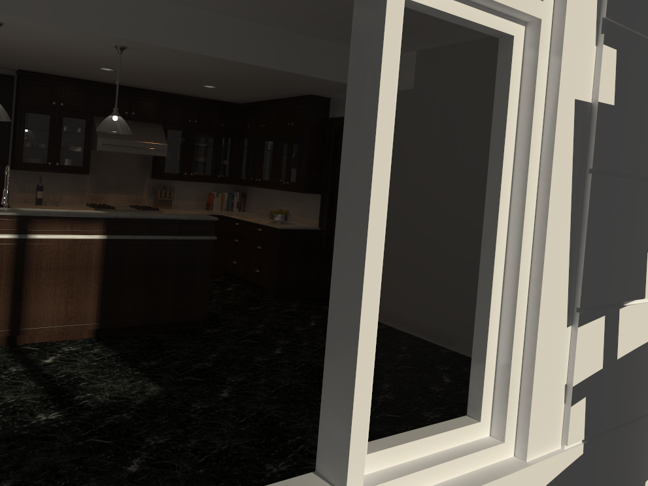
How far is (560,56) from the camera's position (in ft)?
6.64

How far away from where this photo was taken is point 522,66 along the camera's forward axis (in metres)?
2.07

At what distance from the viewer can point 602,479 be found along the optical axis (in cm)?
252

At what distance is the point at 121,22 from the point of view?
4.71m

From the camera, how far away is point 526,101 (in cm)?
206

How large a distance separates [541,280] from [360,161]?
2.92 feet

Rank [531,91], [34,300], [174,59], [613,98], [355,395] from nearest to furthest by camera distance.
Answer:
[355,395] < [531,91] < [613,98] < [34,300] < [174,59]

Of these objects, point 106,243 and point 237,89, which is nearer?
point 106,243

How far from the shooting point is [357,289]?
5.55ft

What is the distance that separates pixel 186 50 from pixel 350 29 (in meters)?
1.57

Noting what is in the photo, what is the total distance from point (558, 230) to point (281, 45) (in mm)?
4158

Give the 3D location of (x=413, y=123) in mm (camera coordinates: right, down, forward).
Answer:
(958, -1280, 6078)

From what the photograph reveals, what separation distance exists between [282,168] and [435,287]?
2.91m

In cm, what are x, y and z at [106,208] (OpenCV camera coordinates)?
(-285, -45, 756)

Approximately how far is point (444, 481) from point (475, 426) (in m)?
0.26

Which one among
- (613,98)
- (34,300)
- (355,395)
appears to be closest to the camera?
(355,395)

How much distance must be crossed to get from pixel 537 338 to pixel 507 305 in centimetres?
15

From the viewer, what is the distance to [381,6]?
1598 mm

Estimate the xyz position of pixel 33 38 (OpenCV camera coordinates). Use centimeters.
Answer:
(-262, -183, 505)

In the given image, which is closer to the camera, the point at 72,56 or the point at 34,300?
the point at 34,300

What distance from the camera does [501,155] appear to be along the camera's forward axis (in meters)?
2.08

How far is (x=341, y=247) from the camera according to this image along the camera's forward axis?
175cm

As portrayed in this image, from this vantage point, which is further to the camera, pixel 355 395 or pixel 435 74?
pixel 435 74
